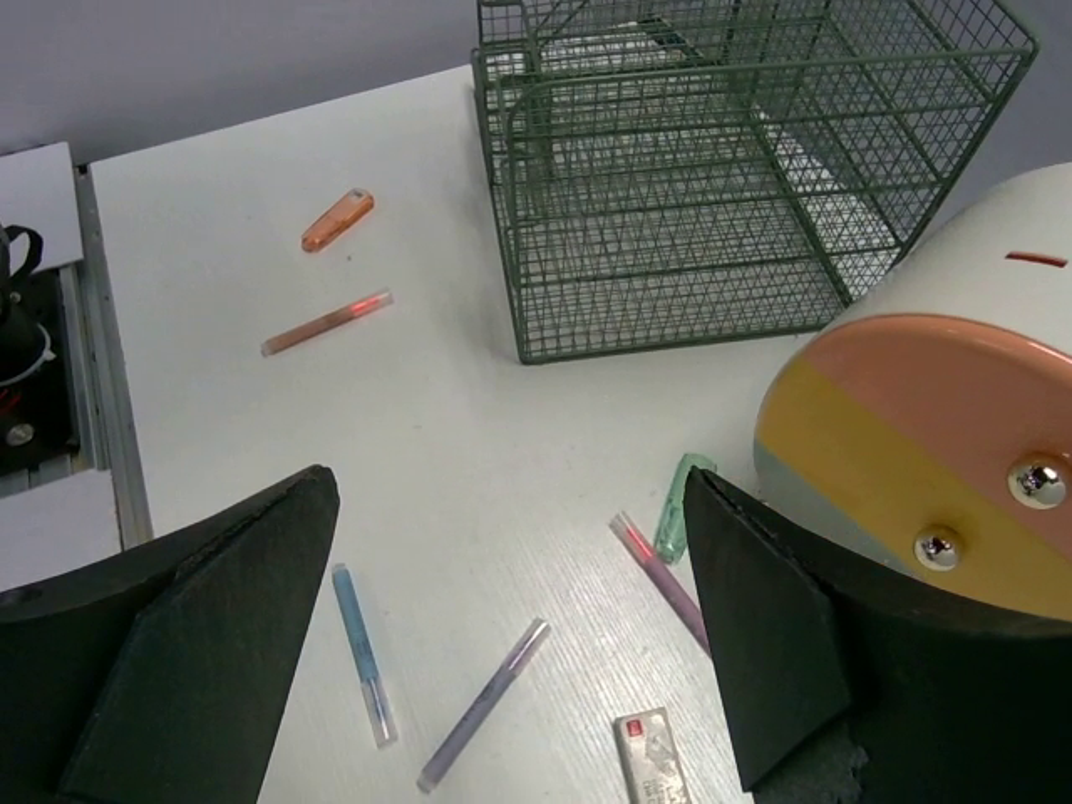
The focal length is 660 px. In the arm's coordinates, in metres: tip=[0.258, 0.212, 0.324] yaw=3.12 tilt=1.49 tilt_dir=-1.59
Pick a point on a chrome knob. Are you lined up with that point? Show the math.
Chrome knob: pixel (1035, 484)
Where the gripper would land if it went straight down: (513, 720)
Error right in the image ≈ 0.208 m
Error up in the image ≈ 0.053 m
Image right, in the arm's axes = (cos(yaw), sin(yaw)) = (cos(3.12), sin(3.12)) = (-1.000, 0.022)
Image up, in the arm's axes = (-sin(yaw), cos(yaw)) = (-0.022, -1.000)
Move = error right × image right + error up × image up = 0.208 × (-1.000, 0.022) + 0.053 × (-0.022, -1.000) = (-0.209, -0.048) m
Goal = tip + move = (0.258, 0.212) + (-0.209, -0.048) = (0.049, 0.164) m
Length of the move = √((-0.209)² + (-0.048)²) = 0.214 m
Lined up (within 0.02 m)? 0.214 ≥ 0.02, so no
